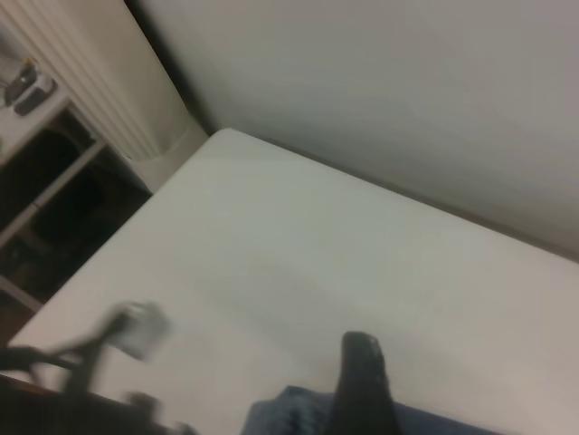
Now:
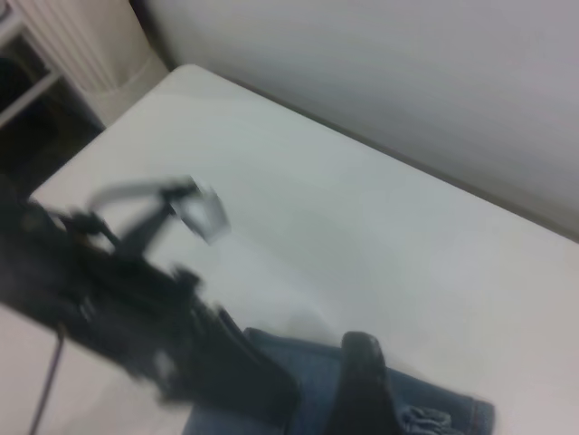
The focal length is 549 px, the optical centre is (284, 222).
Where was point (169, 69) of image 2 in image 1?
[208, 134]
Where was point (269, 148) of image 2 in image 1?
[306, 204]
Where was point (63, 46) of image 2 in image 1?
[109, 120]
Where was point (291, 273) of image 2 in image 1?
[335, 329]
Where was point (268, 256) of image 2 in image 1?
[311, 313]
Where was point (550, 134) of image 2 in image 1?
out of view
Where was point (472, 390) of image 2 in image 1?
out of view
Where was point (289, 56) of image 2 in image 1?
[321, 116]
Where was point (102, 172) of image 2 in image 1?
[148, 237]
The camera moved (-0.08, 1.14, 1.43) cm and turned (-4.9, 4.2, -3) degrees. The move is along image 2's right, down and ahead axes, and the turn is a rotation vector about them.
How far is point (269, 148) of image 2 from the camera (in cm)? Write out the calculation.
Match in image 1: (306, 204)
Lens distortion: small
Corrected for the turn = (306, 204) rotated by (4.9, -4.2, 3) degrees = (268, 157)
Shift in y = 157 - 148 = 9 px, too small to triangulate
Estimated depth ≈ 73.6 cm
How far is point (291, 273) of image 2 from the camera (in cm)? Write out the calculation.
Match in image 1: (335, 329)
Lens distortion: small
Corrected for the turn = (335, 329) rotated by (4.9, -4.2, 3) degrees = (290, 282)
Shift in y = 282 - 273 = 9 px, too small to triangulate
Estimated depth ≈ 60.6 cm
